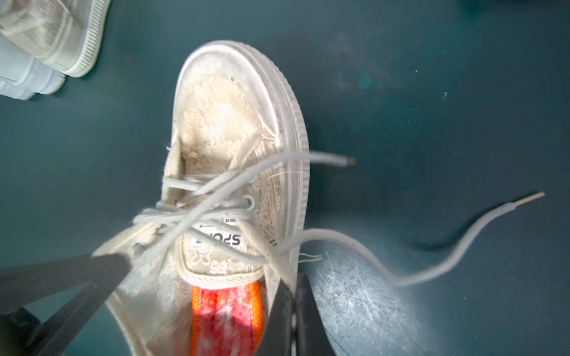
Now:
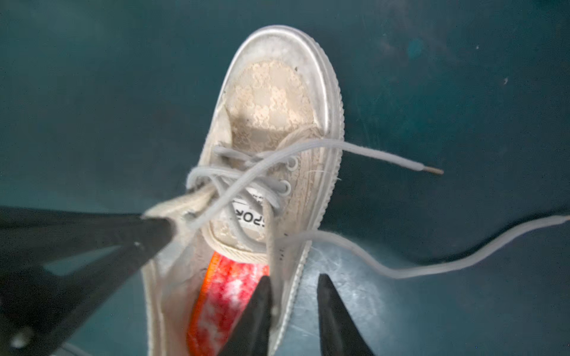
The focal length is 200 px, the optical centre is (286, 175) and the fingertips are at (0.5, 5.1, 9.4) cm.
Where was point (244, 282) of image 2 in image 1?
[233, 307]
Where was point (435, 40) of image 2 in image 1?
[380, 71]
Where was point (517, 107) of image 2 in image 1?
[459, 114]
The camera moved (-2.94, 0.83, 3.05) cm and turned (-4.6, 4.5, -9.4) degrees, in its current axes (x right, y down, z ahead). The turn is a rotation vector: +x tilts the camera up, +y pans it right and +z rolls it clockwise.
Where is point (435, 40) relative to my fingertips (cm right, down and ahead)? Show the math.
Match in image 1: (380, 71)
Lens distortion: small
Corrected for the turn = (380, 71) rotated by (4.6, -4.5, 9.4) degrees = (382, 70)
Shift in x = 382 - 435 = -53 px
Pixels from centre = 382 - 286 = 96 px
Depth = (focal length * move right - pixels from centre * move ahead) / shift = (200 * (-2.94) - 96 * 3.05) / (-53) = (-588 - 292.8) / (-53) = -880.8 / (-53) = 16.6 cm
Right of the camera ~ 12.3 cm
Down from the camera ~ -10.5 cm
From the fingertips = (right, down, depth) - fingertips = (12.3, -10.5, 16.6) - (0.5, 5.1, 9.4) = (11.8, -15.6, 7.2) cm
Between the fingers? no
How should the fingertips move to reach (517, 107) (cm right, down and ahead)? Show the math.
Match in image 1: (459, 114)
Lens distortion: small
Corrected for the turn = (459, 114) rotated by (4.6, -4.5, 9.4) degrees = (445, 128)
Shift in x = 445 - 517 = -72 px
Pixels from centre = 445 - 286 = 159 px
Depth = (focal length * move right - pixels from centre * move ahead) / shift = (200 * (-2.94) - 159 * 3.05) / (-72) = (-588 - 484.95) / (-72) = -1072.95 / (-72) = 14.9 cm
Right of the camera ~ 17.2 cm
Down from the camera ~ -4.8 cm
From the fingertips = (right, down, depth) - fingertips = (17.2, -4.8, 14.9) - (0.5, 5.1, 9.4) = (16.7, -9.9, 5.5) cm
Between the fingers? no
